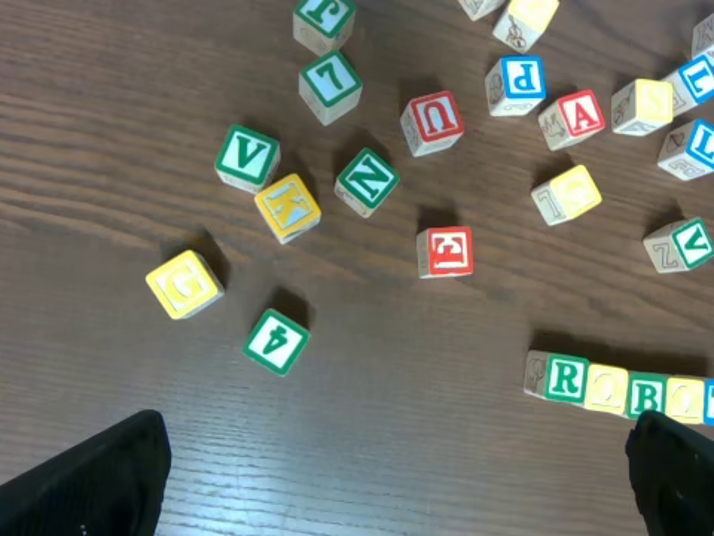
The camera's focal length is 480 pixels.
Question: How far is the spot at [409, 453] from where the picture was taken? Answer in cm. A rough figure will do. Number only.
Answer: 32

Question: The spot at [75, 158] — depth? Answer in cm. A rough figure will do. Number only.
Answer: 32

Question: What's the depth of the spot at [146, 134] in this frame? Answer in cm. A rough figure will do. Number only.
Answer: 32

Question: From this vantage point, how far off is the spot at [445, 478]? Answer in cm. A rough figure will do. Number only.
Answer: 32

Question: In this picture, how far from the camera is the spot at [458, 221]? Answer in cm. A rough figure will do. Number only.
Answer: 34

